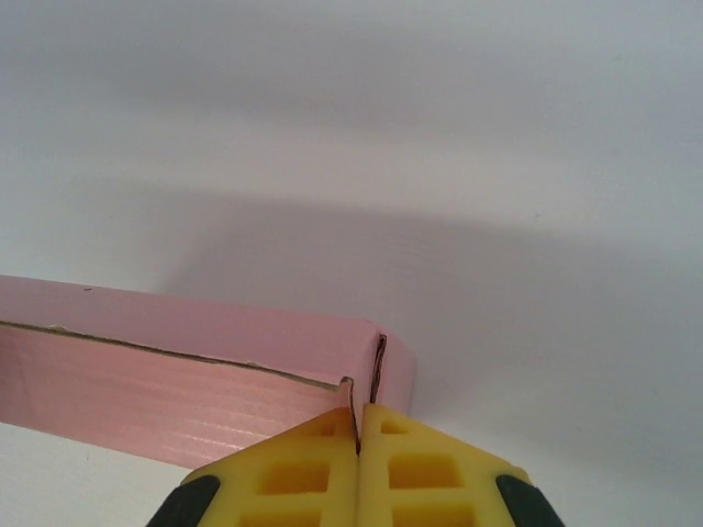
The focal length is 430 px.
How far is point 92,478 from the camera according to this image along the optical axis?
0.671ft

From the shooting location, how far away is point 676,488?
0.523 ft

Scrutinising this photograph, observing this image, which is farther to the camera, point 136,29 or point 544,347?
point 136,29

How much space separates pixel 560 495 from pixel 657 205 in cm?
13.5

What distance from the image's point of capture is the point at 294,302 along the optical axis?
0.217m

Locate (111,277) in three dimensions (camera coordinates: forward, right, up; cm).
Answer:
(24.6, -14.0, -0.8)

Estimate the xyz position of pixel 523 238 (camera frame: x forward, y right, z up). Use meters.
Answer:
(0.205, 0.081, 0.011)

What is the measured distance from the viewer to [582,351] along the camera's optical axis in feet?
0.598

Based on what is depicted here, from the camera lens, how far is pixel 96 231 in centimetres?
26.0

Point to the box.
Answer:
[210,372]

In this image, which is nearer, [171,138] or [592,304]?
[592,304]

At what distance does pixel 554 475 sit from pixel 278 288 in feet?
0.486

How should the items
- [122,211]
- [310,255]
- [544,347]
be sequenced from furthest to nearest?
[122,211], [310,255], [544,347]

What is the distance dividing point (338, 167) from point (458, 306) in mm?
101

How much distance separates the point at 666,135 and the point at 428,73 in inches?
4.96

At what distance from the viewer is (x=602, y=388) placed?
0.578 ft

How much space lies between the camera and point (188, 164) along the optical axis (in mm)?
263

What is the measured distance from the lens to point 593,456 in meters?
0.168
